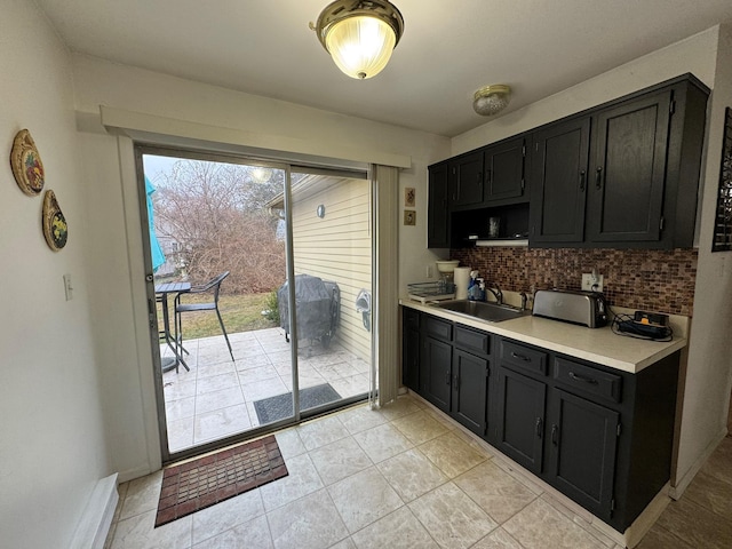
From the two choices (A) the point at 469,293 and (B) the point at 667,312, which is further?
(A) the point at 469,293

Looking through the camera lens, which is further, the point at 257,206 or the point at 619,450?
the point at 257,206

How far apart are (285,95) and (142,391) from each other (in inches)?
86.4

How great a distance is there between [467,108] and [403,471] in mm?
2675

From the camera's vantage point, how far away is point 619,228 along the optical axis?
1622 mm

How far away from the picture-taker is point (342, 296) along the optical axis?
289 centimetres

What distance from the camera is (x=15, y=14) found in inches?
44.2

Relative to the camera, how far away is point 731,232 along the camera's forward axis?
5.79 ft

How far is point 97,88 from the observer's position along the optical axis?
1.66 meters

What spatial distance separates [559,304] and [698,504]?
4.11 ft

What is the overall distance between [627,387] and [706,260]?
3.10ft

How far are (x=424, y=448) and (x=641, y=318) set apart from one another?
1.59 metres

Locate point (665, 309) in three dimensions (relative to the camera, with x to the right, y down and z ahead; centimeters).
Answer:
(171, 20, 167)

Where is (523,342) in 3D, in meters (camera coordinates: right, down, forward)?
(0.94, 0.41, 1.75)

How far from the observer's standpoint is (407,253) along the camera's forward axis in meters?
2.81

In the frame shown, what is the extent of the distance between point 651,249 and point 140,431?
3.20m

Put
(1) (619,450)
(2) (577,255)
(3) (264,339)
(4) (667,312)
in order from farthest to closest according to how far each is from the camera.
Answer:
(3) (264,339)
(2) (577,255)
(4) (667,312)
(1) (619,450)

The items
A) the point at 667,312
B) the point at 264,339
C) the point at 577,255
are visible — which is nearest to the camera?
the point at 667,312

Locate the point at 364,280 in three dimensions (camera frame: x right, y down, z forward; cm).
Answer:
(-2, 6, 287)

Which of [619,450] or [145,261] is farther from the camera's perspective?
[145,261]

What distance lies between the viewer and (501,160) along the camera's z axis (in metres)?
2.22

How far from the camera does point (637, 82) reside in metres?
1.70

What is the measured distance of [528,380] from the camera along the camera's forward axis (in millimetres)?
1743
